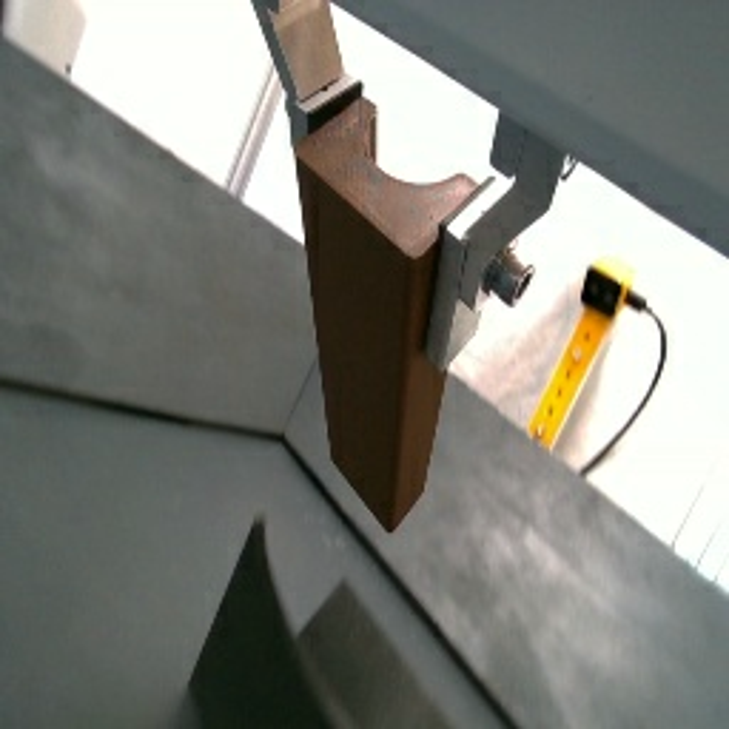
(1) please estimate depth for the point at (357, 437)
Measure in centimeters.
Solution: 18.6 cm
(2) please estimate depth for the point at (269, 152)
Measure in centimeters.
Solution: 100.9 cm
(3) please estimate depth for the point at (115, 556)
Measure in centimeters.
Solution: 25.4 cm
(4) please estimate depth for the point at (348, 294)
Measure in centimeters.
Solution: 13.8 cm
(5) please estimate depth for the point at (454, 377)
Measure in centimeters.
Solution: 54.8 cm
